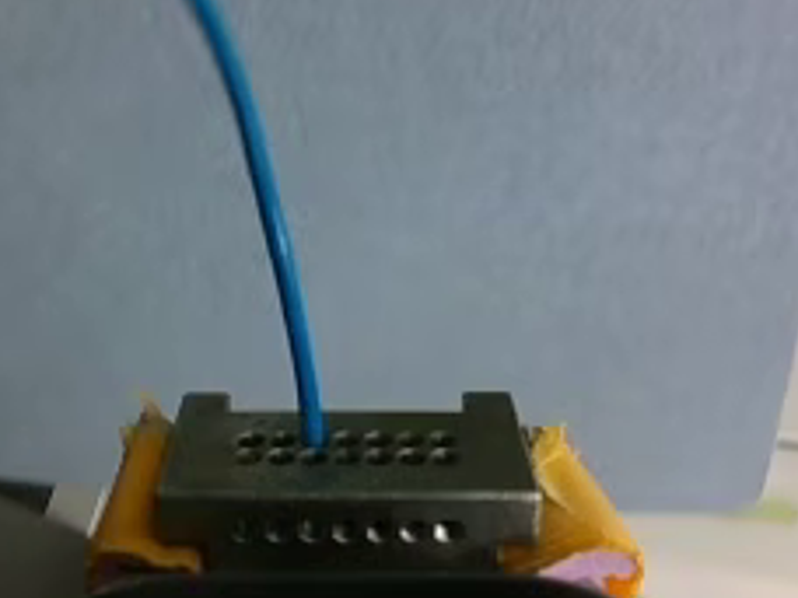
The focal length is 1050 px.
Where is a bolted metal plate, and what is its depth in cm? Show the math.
Position in the image: (407, 498)
Endpoints: (162, 480), (533, 480)
Size in pixels = 533 - 162 = 371 px
Physical size: about 3.9 cm
Depth = focal length * physical size / size in pixels = 1050 * 3.9 / 371 = 11.0 cm
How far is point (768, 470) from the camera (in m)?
0.67
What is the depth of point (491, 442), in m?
0.12
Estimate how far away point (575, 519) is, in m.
0.11
